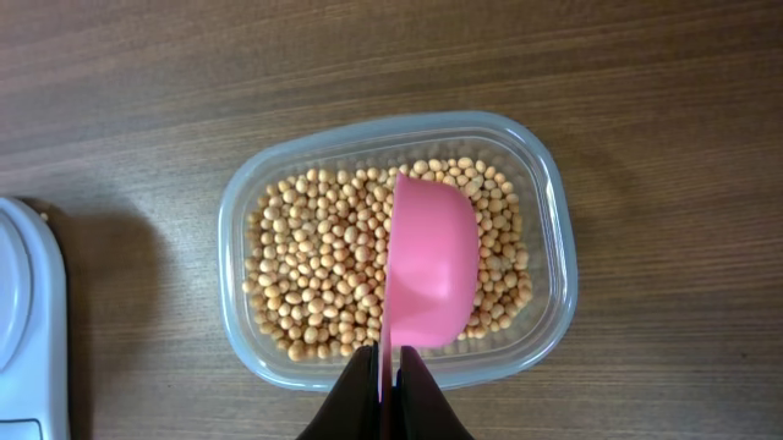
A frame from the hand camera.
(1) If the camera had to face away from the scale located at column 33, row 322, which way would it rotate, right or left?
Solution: right
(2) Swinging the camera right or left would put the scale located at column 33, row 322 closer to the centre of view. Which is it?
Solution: left
